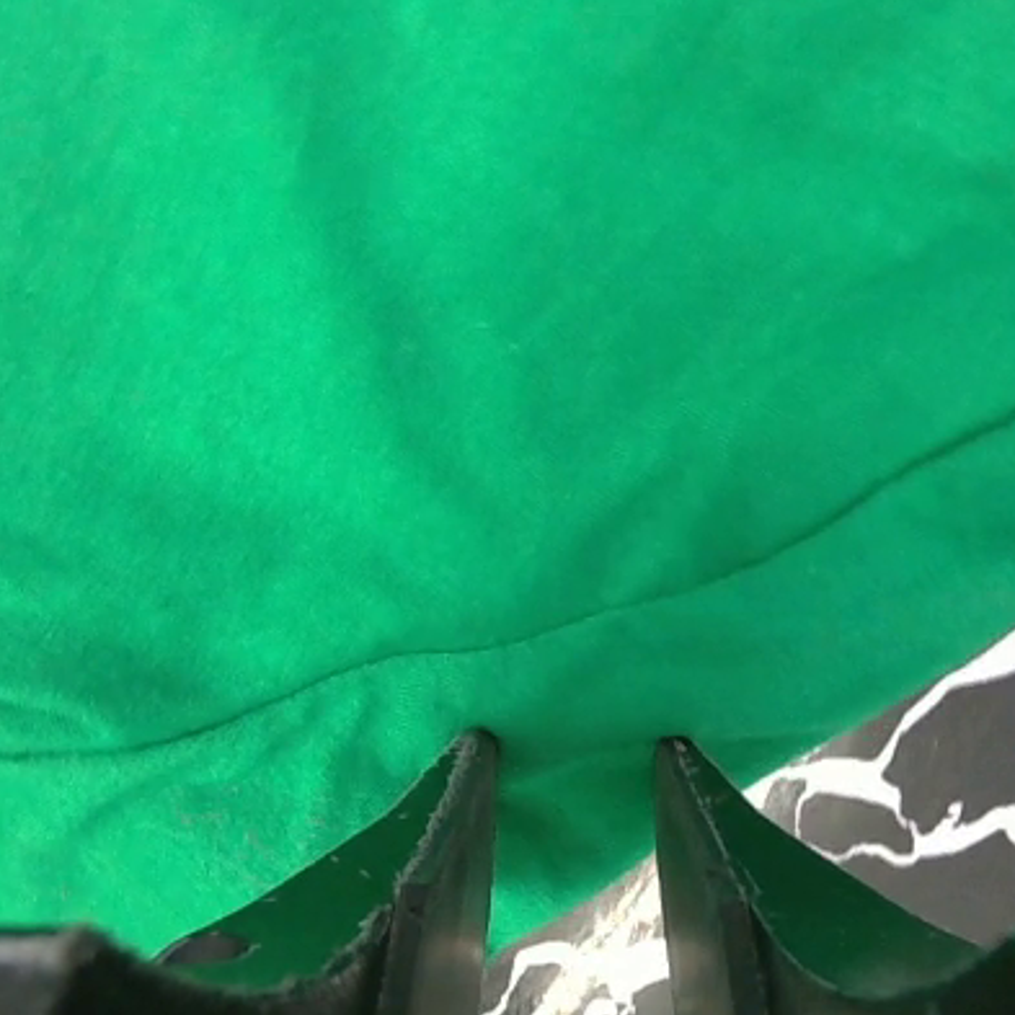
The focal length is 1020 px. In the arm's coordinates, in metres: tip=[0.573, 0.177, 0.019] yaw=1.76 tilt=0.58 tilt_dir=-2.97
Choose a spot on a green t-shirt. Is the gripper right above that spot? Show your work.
Green t-shirt: pixel (282, 391)
Going straight down, the gripper lands at: (571, 754)
Offset right in the image ~ -0.037 m
Offset up in the image ~ 0.053 m
Image right, in the arm's axes = (cos(yaw), sin(yaw)) = (cos(1.76), sin(1.76)) = (-0.188, 0.982)
Image up, in the arm's axes = (-sin(yaw), cos(yaw)) = (-0.982, -0.188)
Move = offset right * image right + offset up * image up = -0.037 * (-0.188, 0.982) + 0.053 * (-0.982, -0.188) = (-0.045, -0.046) m
Target = tip + move = (0.573, 0.177) + (-0.045, -0.046) = (0.528, 0.131) m
Length of the move = sqrt((-0.045)**2 + (-0.046)**2) = 0.064 m
Lined up (within 0.02 m)? 0.064 >= 0.02, so no
